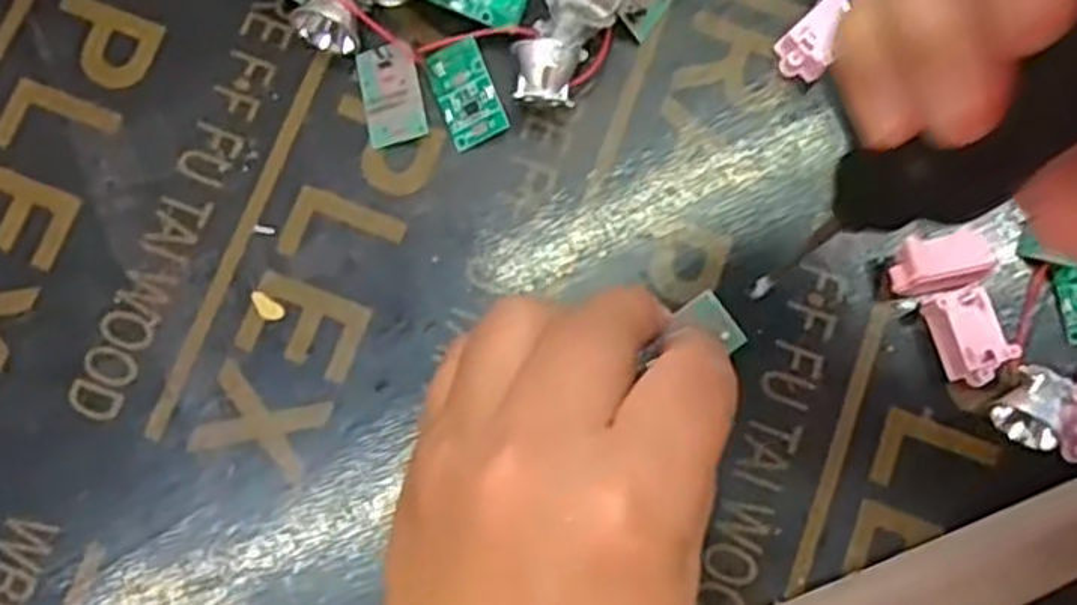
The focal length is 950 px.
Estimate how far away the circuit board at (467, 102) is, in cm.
30.8
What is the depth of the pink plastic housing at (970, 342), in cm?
29.6
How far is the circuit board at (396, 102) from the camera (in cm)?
30.9
